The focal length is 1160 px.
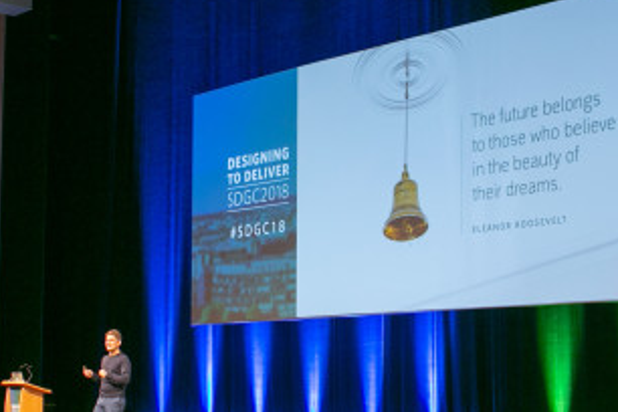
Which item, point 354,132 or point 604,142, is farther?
point 354,132

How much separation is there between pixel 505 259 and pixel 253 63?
5129 mm

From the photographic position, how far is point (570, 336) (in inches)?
480

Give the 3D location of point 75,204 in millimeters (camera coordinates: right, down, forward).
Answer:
(-3592, -9, 17904)

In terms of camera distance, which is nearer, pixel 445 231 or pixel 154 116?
pixel 445 231

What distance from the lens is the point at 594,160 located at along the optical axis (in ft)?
37.0

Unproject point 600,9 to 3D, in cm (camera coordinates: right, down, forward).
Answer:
(286, -192, 1164)

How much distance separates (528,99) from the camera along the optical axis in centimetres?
1198

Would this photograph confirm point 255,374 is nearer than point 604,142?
No

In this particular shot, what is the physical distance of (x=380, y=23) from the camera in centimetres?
1407

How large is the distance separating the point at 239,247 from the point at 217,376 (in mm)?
2004

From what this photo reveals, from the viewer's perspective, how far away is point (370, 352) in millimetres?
14064

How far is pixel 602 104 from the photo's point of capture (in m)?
11.3

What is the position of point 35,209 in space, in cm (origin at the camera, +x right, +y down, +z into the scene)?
(-400, 5, 1700)

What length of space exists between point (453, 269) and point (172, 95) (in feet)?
19.5

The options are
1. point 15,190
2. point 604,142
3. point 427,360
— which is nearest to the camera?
point 604,142

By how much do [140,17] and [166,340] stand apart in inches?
187

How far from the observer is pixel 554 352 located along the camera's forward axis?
12.3 m

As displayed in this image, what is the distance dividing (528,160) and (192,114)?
5769mm

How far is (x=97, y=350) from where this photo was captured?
17.1 metres

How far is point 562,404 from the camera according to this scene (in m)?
12.2

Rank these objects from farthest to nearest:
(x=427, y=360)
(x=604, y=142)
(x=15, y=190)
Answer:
(x=15, y=190), (x=427, y=360), (x=604, y=142)

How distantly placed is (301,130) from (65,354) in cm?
576
